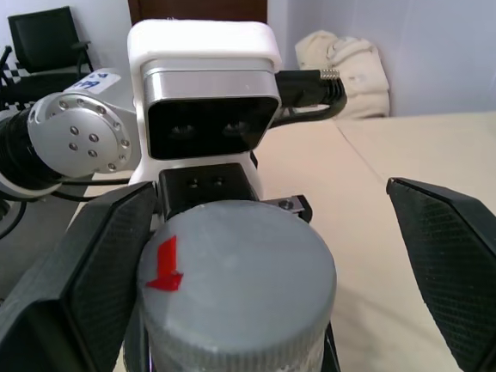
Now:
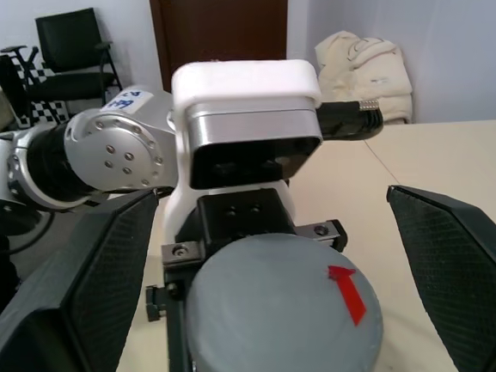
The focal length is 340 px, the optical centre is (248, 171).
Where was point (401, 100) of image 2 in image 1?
[378, 97]
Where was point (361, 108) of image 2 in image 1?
[322, 77]
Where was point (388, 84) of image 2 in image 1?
[365, 82]
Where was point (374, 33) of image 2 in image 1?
[351, 33]
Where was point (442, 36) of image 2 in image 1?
[416, 34]
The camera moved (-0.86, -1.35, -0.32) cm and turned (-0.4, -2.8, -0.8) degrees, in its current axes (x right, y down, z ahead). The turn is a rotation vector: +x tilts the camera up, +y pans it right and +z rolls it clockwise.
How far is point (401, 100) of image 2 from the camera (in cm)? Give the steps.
Match in image 1: (378, 97)
Lens distortion: small
Without the rotation = (378, 97) rotated by (0.4, 2.8, 0.8) degrees = (399, 95)
Parallax in y = 95 - 100 = -5 px, too small to triangulate
Depth: about 98.3 cm
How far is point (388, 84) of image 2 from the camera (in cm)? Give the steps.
Match in image 1: (365, 82)
Lens distortion: small
Without the rotation = (365, 82) rotated by (0.4, 2.8, 0.8) degrees = (385, 80)
Parallax in y = 80 - 84 = -4 px, too small to triangulate
Depth: about 97.9 cm
